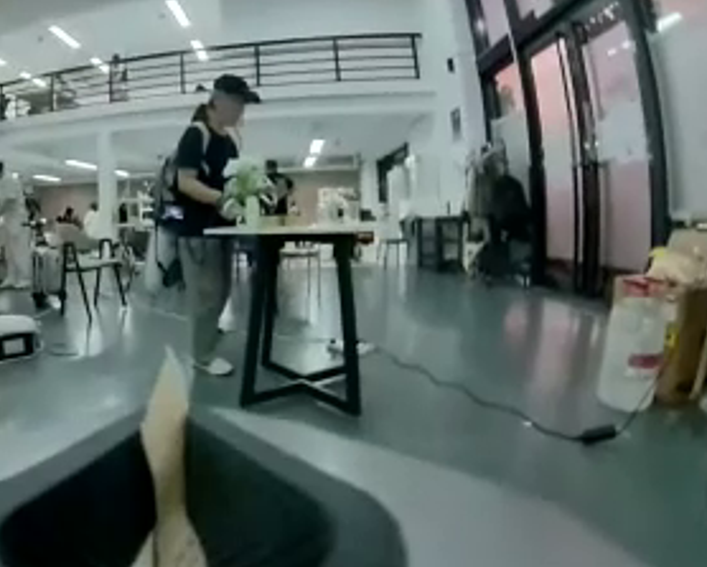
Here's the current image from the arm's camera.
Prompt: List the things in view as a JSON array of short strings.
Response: ["person", "cap", "backpack", "table", "white flowers", "chair", "railing", "glass doors", "cable", "ceiling lights"]

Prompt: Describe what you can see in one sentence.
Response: A person in a dark cap and T-shirt stands at a black-legged table with white flowers on it, in a large indoor hall with a grey floor and an upper level behind a railing.

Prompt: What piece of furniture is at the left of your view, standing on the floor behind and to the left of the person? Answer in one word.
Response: Chair

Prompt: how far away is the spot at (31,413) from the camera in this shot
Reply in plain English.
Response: 116 centimeters.

